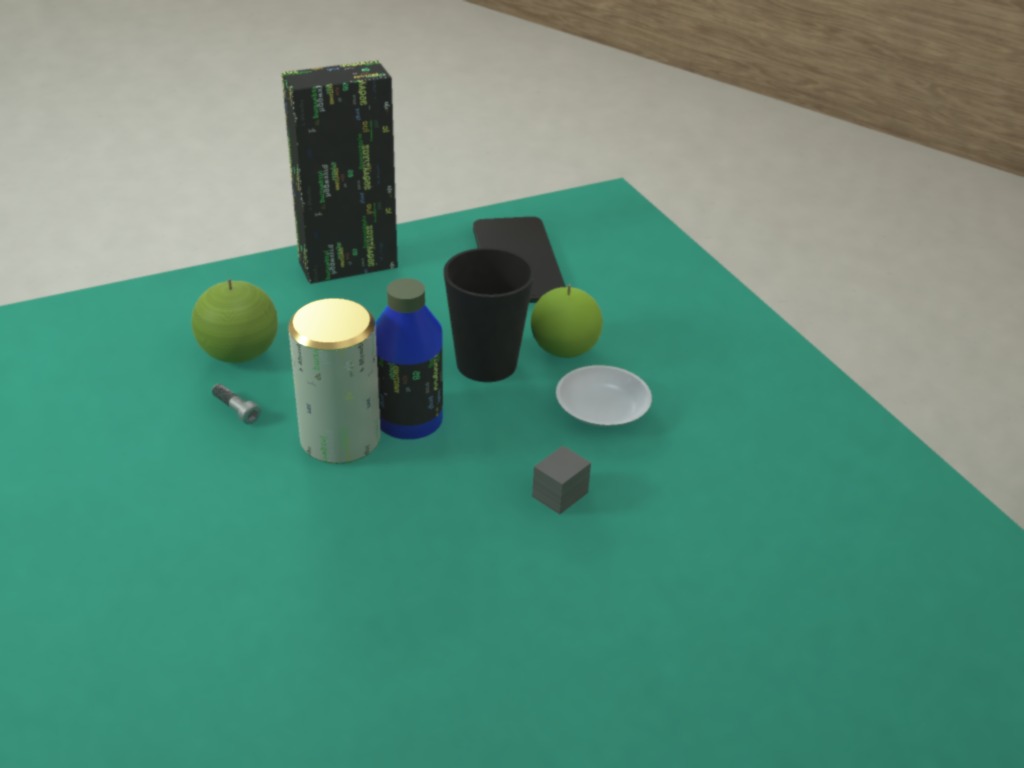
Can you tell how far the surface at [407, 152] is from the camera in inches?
126.5 in.
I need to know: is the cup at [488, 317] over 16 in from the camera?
Yes.
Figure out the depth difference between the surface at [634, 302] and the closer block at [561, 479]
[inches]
10.0 in.
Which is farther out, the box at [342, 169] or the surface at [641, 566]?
The box at [342, 169].
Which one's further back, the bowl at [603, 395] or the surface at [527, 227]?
The surface at [527, 227].
